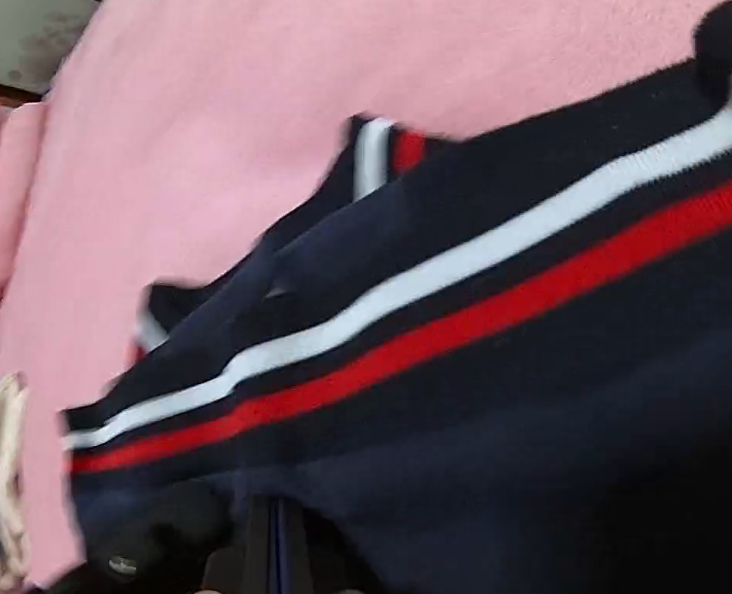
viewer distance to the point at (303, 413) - 0.112 m
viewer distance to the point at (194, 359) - 0.146 m
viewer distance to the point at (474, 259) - 0.094 m
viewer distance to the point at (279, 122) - 0.180 m
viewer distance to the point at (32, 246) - 0.622 m
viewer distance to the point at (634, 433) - 0.069 m
